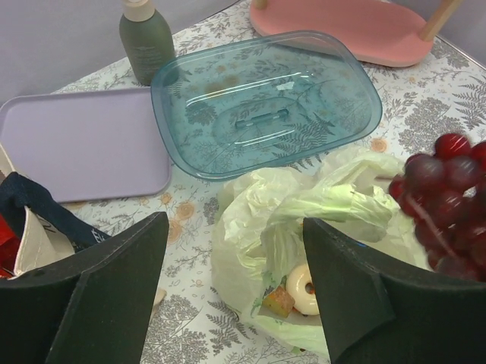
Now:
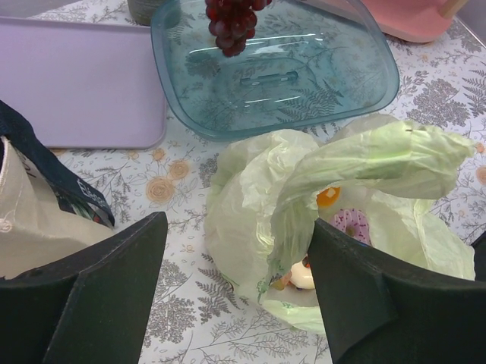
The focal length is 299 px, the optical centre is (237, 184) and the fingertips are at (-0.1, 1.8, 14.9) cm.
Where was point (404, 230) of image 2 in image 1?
[393, 249]
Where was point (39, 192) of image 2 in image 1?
[57, 245]
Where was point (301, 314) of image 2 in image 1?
[294, 330]
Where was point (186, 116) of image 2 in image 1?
[184, 162]
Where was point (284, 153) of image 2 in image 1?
[261, 190]
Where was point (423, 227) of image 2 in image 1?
[410, 244]
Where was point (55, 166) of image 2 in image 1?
[70, 221]
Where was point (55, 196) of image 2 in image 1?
[72, 247]
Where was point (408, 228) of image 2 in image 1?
[397, 246]
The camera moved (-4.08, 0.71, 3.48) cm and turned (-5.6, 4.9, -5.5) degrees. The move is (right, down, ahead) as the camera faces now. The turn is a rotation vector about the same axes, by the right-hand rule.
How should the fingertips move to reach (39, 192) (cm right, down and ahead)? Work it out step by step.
In image 1: (57, 245)
Lens distortion: small
Corrected for the turn = (57, 245) rotated by (5.6, -4.9, 5.5) degrees = (19, 198)
Disparity in x = 19 - 39 = -20 px
Pixels from centre = 19 - 237 = -218 px
Depth = (focal length * move right - pixels from centre * move ahead) / disparity = (299 * (-4.08) - (-218) * 3.48) / (-20) = (-1219.92 - (-758.64)) / (-20) = -461.28 / (-20) = 23.1 cm
Right of the camera ~ -15.5 cm
Down from the camera ~ 0.6 cm
Offset = (right, down, depth) - fingertips = (-15.5, 0.6, 23.1) - (-0.1, 1.8, 14.9) = (-15.4, -1.2, 8.2) cm
Between the fingers? no
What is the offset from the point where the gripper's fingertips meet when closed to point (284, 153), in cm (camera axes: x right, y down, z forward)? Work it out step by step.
In image 1: (261, 190)
Lens distortion: small
Corrected for the turn = (261, 190) rotated by (5.6, -4.9, 5.5) degrees = (236, 162)
Disparity in x = 236 - 284 = -48 px
Pixels from centre = 236 - 237 = -1 px
Depth = (focal length * move right - pixels from centre * move ahead) / disparity = (299 * (-4.08) - (-1) * 3.48) / (-48) = (-1219.92 - (-3.48)) / (-48) = -1216.44 / (-48) = 25.3 cm
Right of the camera = (x - centre x) * depth / focal length = (284 - 237) * 25.3 / 299 = 4.0 cm
Down from the camera = (y - centre y) * depth / focal length = (153 - 184) * 25.3 / 299 = -2.6 cm
Offset = (right, down, depth) - fingertips = (4.0, -2.6, 25.3) - (-0.1, 1.8, 14.9) = (4.1, -4.4, 10.4) cm
Between the fingers? no
